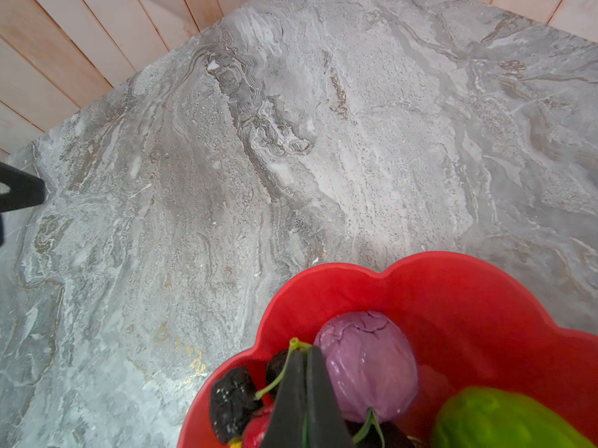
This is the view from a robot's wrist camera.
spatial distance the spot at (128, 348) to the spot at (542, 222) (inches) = 14.0
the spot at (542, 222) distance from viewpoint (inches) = 7.6
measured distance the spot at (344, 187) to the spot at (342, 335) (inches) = 5.5
